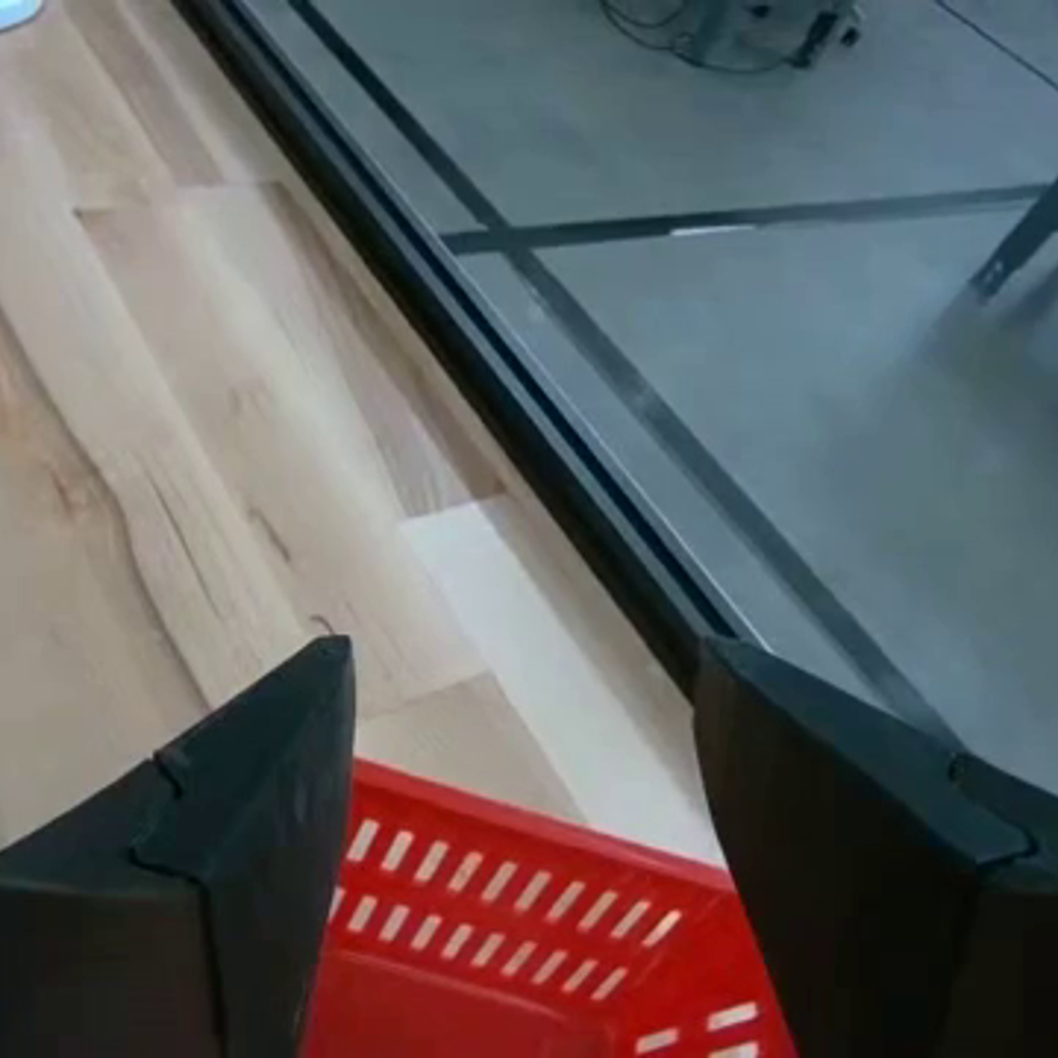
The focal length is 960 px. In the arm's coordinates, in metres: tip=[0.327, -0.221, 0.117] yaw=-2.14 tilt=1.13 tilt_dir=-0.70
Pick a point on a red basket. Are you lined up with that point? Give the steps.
Red basket: pixel (533, 938)
Spot straight below the gripper: (342, 1006)
Gap right in the picture ≈ 0.035 m
Gap up in the picture ≈ 0.010 m
Picture right, in the arm's axes = (cos(yaw), sin(yaw)) = (cos(-2.14), sin(-2.14)) = (-0.539, -0.842)
Picture up, in the arm's axes = (-sin(yaw), cos(yaw)) = (0.842, -0.539)
Move = gap right · picture right + gap up · picture up = 0.035 · (-0.539, -0.842) + 0.010 · (0.842, -0.539) = (-0.010, -0.035) m
New position = tip + move = (0.327, -0.221) + (-0.010, -0.035) = (0.317, -0.256) m
Distance to move = √((-0.010)² + (-0.035)²) = 0.036 m
Lined up (within 0.02 m)? 0.036 ≥ 0.02, so no
